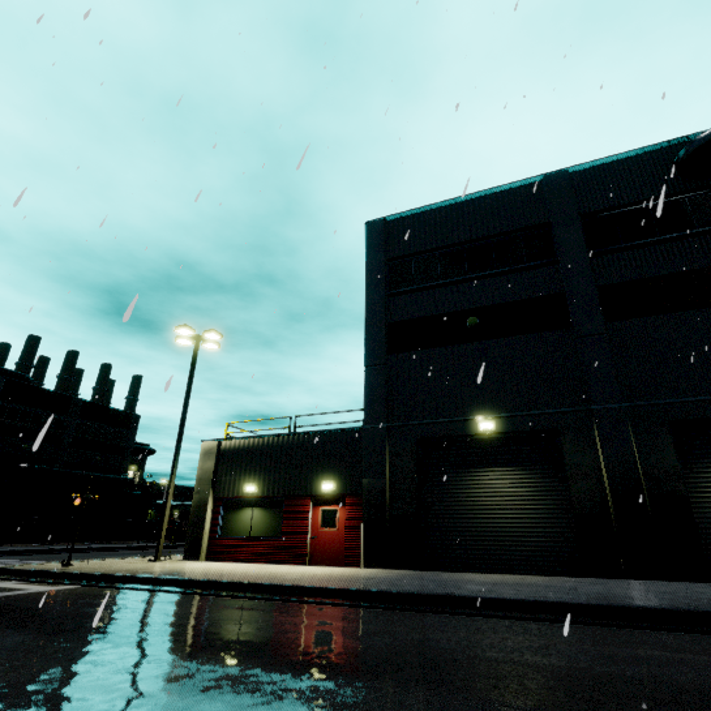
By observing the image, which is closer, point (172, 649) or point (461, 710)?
point (461, 710)

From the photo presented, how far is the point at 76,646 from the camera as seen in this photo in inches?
230

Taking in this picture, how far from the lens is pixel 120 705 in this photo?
3914 mm

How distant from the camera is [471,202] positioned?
18.3m

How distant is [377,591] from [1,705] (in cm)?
655

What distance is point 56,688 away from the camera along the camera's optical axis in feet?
14.2

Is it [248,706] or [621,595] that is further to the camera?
[621,595]

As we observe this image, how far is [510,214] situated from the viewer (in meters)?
17.3

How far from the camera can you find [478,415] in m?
14.9

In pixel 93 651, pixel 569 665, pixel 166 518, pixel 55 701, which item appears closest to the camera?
pixel 55 701

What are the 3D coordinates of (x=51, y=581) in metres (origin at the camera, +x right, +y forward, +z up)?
(-8.67, 12.38, -6.43)

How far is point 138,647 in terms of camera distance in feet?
19.0

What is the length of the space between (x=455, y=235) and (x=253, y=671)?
16856mm

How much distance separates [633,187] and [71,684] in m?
20.1

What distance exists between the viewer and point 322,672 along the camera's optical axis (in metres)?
4.76

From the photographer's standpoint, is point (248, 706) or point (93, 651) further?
point (93, 651)

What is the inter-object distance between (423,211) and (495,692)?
18212 mm

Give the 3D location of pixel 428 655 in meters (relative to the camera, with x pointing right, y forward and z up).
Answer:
(0.96, 5.39, -3.84)

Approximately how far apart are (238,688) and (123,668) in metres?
1.61

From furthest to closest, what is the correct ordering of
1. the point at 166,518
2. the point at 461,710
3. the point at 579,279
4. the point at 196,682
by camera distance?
the point at 166,518 > the point at 579,279 > the point at 196,682 > the point at 461,710

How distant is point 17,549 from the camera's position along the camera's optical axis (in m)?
25.0

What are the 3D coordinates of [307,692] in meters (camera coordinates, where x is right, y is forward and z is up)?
(-0.46, 4.19, -3.32)

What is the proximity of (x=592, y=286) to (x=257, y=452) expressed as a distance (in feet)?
48.4
